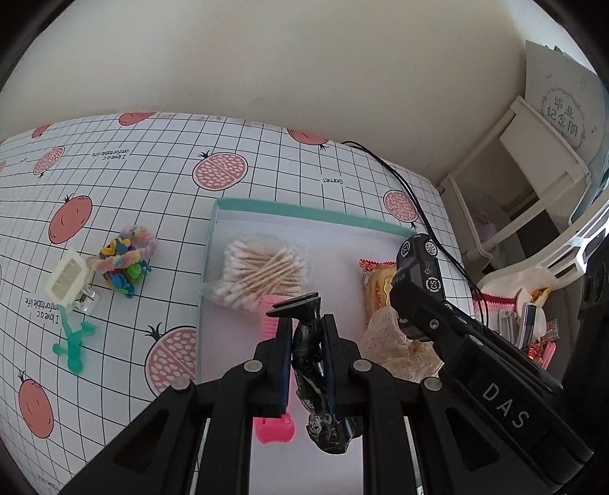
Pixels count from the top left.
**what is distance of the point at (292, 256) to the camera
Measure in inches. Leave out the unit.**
7.7

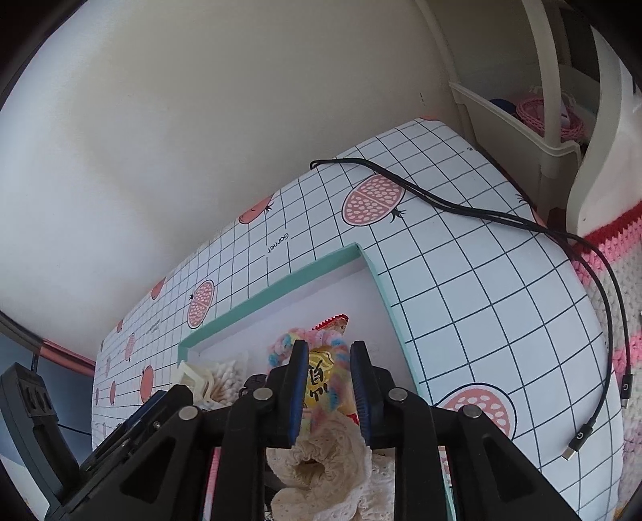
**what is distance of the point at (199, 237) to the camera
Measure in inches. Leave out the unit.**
18.1

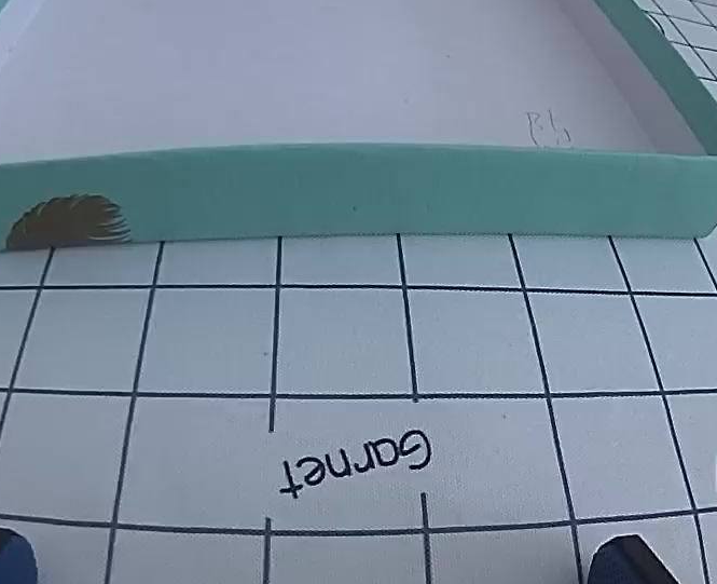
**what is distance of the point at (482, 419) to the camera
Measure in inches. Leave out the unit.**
5.3

